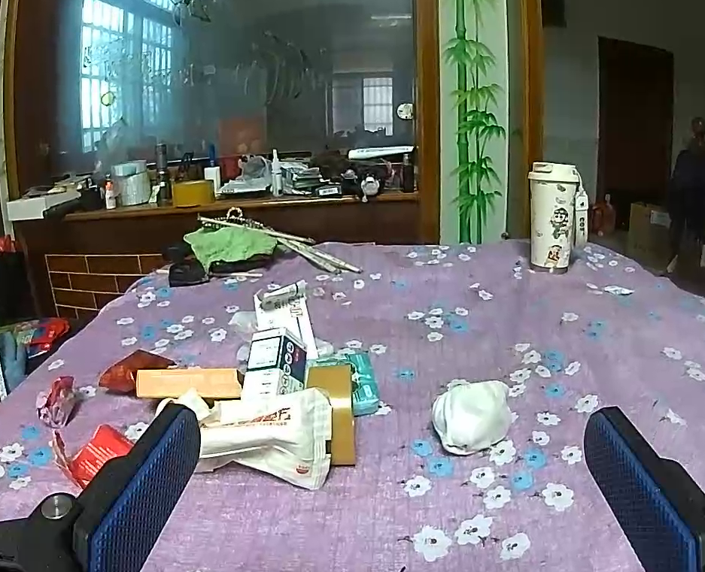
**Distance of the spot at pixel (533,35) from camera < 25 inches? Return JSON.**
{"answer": false}

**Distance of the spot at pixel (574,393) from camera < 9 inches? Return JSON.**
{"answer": false}

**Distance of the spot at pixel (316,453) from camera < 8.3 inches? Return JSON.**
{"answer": false}

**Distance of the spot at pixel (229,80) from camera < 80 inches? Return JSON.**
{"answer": true}

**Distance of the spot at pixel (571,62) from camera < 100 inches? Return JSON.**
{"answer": false}

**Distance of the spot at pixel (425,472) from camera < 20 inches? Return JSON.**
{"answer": true}

